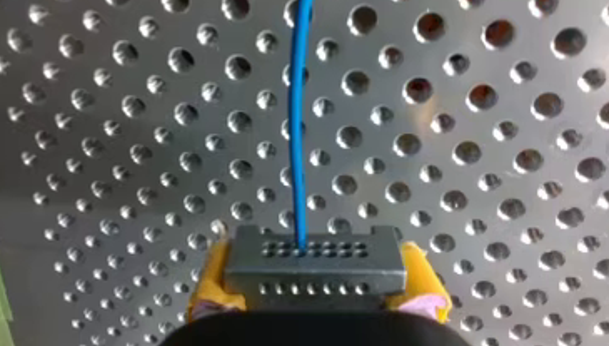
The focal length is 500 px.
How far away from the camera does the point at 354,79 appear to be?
0.169 metres

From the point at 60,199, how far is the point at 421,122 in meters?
0.155

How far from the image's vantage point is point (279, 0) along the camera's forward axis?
0.157 metres

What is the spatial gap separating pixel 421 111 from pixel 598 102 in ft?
0.174

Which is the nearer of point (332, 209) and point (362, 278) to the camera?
point (362, 278)

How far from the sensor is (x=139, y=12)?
0.549ft

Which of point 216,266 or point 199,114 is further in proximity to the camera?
point 199,114

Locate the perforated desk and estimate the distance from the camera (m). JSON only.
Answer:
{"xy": [503, 147], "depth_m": 0.169}

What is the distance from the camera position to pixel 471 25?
0.151 metres

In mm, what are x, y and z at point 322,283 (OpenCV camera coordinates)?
(4, 25, 113)

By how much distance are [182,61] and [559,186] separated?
13.8 cm

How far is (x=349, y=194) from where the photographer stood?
19.0 cm

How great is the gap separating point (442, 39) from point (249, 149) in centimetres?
7.8

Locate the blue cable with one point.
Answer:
(297,114)

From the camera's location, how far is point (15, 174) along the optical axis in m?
0.215

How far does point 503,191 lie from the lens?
0.177 meters

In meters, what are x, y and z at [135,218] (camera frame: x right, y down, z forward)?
(-0.073, 0.019, 0.217)

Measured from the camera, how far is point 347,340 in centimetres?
7.7

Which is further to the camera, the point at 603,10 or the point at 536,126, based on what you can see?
the point at 536,126

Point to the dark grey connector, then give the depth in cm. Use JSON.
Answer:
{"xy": [316, 259], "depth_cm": 11.5}
